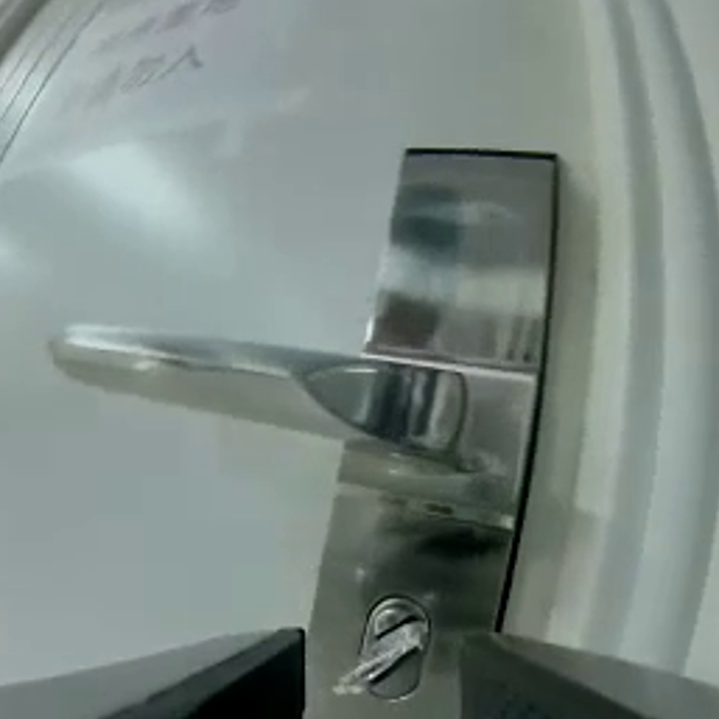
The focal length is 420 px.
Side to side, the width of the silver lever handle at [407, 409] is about 2.0 centimeters.
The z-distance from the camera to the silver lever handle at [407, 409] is 9.4 centimeters.
